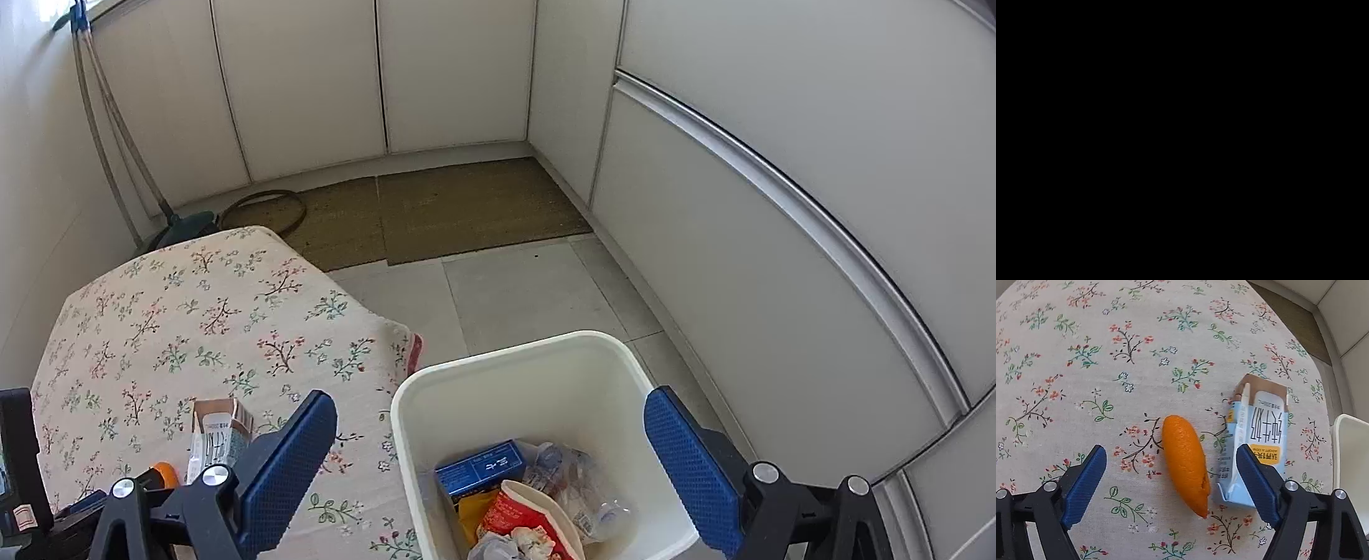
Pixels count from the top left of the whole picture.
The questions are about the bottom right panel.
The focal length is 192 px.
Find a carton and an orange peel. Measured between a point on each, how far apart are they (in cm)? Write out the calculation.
Carton: at (1262, 430), depth ≈ 15.6 cm
Orange peel: at (1185, 462), depth ≈ 13.3 cm
Difference across the image ≈ 7.3 cm
Depth difference = 15.6 − 13.3 = 2.3 cm
Distance = √(difference across the image² + depth difference²) = √(7.3² + 2.3²) = 7.7 cm
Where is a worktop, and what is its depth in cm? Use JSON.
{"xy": [1111, 326], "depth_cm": 20.7}
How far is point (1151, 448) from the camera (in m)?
0.161
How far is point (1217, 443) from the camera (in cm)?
17.1
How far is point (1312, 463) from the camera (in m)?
0.175
